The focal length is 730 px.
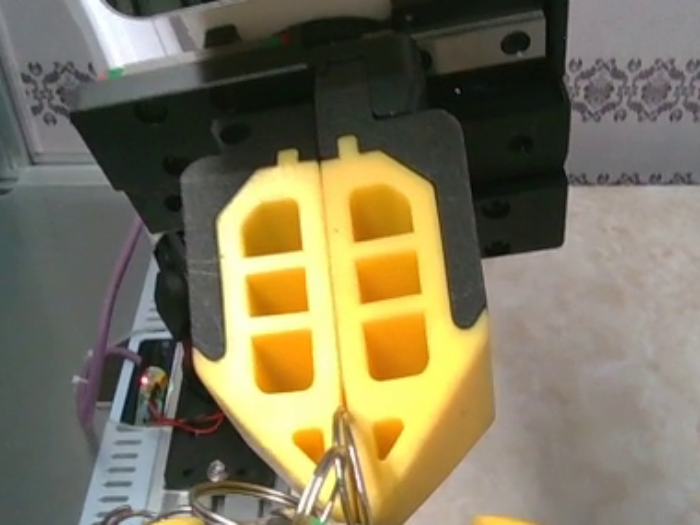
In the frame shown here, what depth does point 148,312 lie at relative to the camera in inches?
23.01

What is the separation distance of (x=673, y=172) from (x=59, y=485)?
0.69m

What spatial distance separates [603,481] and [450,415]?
40.1 cm

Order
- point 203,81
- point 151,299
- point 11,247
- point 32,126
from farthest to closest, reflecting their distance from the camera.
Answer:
point 32,126 > point 11,247 > point 151,299 > point 203,81

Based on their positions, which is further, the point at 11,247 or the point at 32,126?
the point at 32,126

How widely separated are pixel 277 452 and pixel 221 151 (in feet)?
0.19

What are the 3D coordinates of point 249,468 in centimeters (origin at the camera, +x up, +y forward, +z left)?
(-13.3, 46.4, 6.5)

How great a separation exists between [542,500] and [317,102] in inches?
15.34

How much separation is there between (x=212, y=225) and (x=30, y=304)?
51.3cm

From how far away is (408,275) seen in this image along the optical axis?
12.6 cm

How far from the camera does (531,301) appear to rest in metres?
0.60

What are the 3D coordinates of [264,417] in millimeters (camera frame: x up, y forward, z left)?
(-25, 118, 14)

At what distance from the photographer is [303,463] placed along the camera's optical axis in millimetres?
115

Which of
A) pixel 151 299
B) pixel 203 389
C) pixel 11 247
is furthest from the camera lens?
pixel 11 247

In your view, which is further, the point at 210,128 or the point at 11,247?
the point at 11,247

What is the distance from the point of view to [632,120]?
771 millimetres

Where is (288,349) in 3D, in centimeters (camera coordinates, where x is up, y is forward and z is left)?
(-1.5, 12.4, 1.1)

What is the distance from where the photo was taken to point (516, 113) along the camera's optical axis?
0.15 m

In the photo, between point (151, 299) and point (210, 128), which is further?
point (151, 299)

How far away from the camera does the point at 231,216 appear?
132mm

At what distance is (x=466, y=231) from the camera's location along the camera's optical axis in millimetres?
124

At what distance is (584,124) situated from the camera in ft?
2.54

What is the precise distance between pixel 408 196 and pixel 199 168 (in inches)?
1.60
